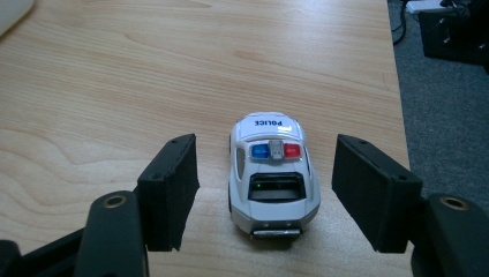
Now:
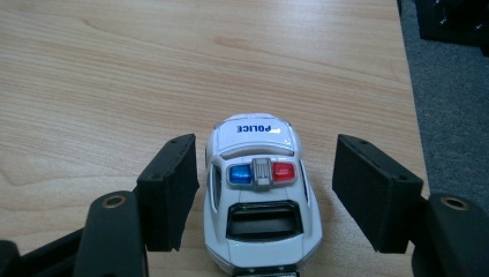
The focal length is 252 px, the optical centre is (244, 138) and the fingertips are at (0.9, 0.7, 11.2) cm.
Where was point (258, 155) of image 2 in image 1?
[272, 140]
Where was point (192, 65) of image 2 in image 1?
[215, 73]
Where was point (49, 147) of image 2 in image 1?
[101, 135]
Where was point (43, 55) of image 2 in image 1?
[93, 63]
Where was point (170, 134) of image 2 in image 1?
[198, 128]
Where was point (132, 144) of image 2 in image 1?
[167, 135]
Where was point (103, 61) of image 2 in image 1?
[142, 68]
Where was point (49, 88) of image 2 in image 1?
[98, 89]
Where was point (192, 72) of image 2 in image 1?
[215, 79]
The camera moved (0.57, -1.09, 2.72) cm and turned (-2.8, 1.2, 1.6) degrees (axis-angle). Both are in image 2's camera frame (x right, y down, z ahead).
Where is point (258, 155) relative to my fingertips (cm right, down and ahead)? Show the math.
Same point in image 1: (272, 140)
Lens distortion: small
Corrected for the turn = (272, 140) rotated by (2.8, -1.2, -1.6) degrees = (267, 127)
Parallax in y = 127 - 155 = -28 px
Pixels from centre = 127 - 138 = -11 px
Depth = (focal length × move down - pixels from centre × move ahead) / parallax = (252 × (-1.09) - (-11) × 2.72) / (-28) = (-274.68 - (-29.92)) / (-28) = -244.76 / (-28) = 8.7 cm
Right of the camera = (x - centre x) × depth / focal length = (258 - 244) × 8.7 / 252 = 0.5 cm
Down from the camera = (y - centre y) × depth / focal length = (155 - 138) × 8.7 / 252 = 0.6 cm
From the fingertips = (right, down, depth) - fingertips = (0.5, 0.6, 8.7) - (0.9, 0.7, 11.2) = (-0.4, -0.1, -2.5) cm
Between the fingers? yes
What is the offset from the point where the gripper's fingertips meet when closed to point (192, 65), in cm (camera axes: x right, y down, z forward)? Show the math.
Same point in image 1: (215, 73)
Lens distortion: small, but the shift is too small to rely on once the turn is undone
Depth by eye ≈ 14.8 cm
Right of the camera = (x - centre x) × depth / focal length = (192 - 244) × 14.8 / 252 = -3.1 cm
Down from the camera = (y - centre y) × depth / focal length = (65 - 138) × 14.8 / 252 = -4.3 cm
From the fingertips = (right, down, depth) - fingertips = (-3.1, -4.3, 14.8) - (0.9, 0.7, 11.2) = (-4.0, -5.0, 3.6) cm
Between the fingers? no
